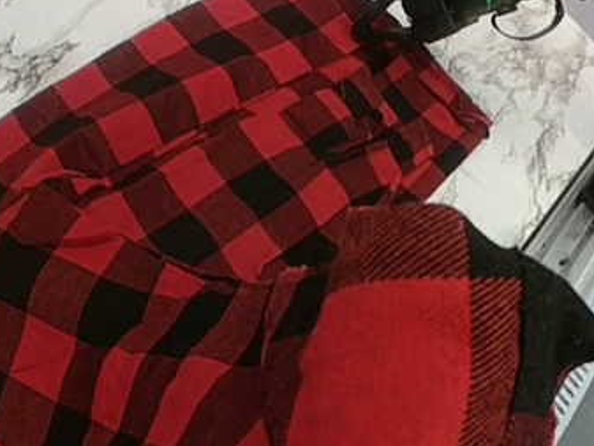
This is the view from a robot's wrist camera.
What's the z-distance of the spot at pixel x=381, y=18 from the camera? Its depth is about 0.538 metres.
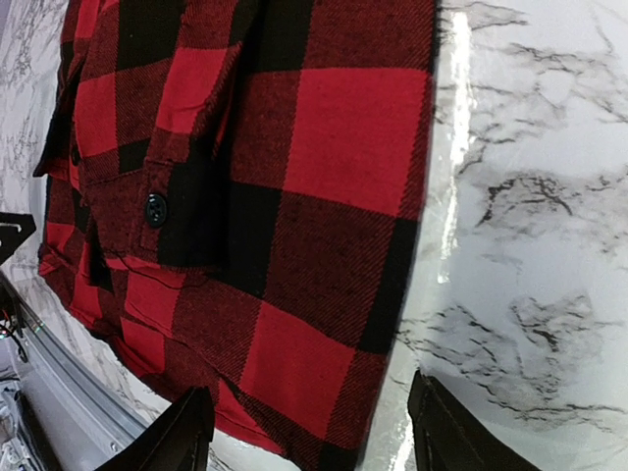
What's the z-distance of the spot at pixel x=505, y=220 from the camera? Its depth is about 0.079 metres.
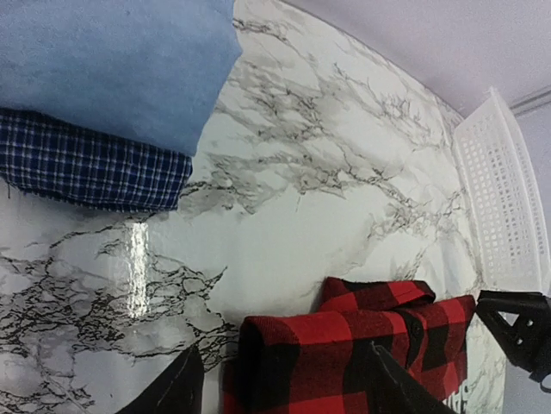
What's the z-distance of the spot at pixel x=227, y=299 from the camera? Its depth is about 0.164 metres.
